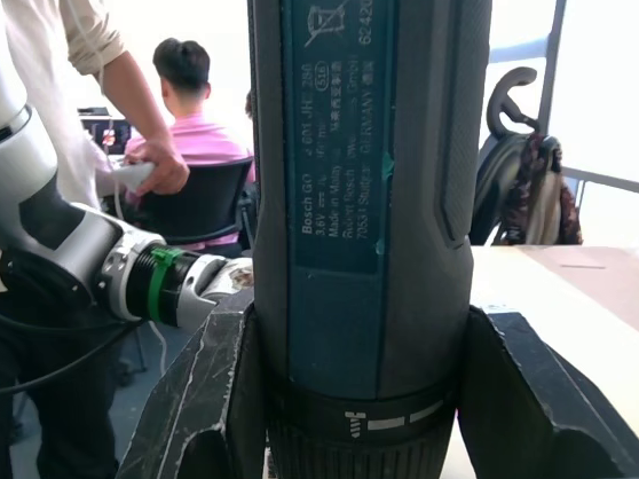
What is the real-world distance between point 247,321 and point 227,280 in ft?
0.729

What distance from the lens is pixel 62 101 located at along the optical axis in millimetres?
712

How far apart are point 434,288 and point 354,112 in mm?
29

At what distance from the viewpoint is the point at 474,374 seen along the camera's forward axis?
77 mm

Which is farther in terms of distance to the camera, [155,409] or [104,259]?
[104,259]

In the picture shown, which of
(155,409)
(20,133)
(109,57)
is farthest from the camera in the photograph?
(109,57)

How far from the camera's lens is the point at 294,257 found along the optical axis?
69 millimetres

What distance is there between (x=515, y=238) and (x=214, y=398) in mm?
995

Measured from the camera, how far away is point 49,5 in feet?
2.245

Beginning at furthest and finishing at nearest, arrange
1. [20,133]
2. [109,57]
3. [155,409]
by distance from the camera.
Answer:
1. [109,57]
2. [20,133]
3. [155,409]

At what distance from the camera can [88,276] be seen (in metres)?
0.294

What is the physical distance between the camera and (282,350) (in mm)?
76

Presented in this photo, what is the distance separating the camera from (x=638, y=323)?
1.467 ft

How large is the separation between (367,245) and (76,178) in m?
0.782

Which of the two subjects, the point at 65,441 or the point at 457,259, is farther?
the point at 65,441

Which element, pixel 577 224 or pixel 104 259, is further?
pixel 577 224

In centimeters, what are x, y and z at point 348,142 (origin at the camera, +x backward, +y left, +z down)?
(-6.3, -0.4, -1.3)

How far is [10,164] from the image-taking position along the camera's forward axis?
0.818ft

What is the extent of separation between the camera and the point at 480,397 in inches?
2.96

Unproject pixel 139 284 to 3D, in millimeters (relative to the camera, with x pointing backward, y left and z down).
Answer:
(-298, 120, 30)

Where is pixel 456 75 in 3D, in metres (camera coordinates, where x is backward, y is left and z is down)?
(-0.062, -0.019, -0.022)

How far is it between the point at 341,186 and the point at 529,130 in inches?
40.83
